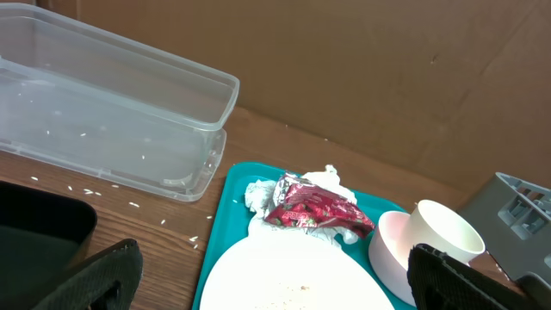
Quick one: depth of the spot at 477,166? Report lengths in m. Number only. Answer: 0.63
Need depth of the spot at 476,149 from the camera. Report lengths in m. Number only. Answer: 0.61
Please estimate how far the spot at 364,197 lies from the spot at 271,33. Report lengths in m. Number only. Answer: 0.35
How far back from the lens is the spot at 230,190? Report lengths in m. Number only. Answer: 0.36
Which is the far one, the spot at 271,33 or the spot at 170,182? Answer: spot at 271,33
